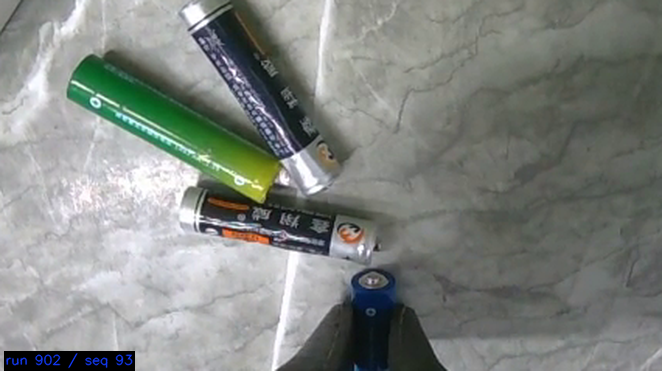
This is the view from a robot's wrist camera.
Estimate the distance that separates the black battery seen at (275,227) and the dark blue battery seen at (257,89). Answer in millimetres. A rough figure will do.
29 mm
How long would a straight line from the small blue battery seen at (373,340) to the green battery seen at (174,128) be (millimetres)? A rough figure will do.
64 mm
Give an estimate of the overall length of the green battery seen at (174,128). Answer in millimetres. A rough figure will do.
43 mm
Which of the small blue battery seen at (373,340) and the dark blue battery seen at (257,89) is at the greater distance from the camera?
the small blue battery
